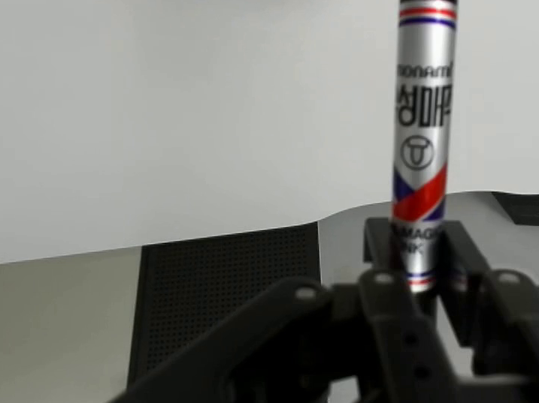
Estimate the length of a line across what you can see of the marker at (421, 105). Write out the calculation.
Real span ≈ 1.5 cm
Edge pixels: (395, 104), (451, 107)
Span in pixels = √((451 - 395)² + (107 - 104)²) = 56 px
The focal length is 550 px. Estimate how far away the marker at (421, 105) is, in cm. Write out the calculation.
Distance = focal length × real span / span in pixels = 550 × 1.5 / 56 = 14.7 cm
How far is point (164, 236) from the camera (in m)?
0.654
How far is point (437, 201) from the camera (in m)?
0.155
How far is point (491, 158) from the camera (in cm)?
53.4
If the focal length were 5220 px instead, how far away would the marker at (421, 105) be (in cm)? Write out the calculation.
Distance = focal length × real span / span in pixels = 5220 × 1.5 / 56 = 139.8 cm
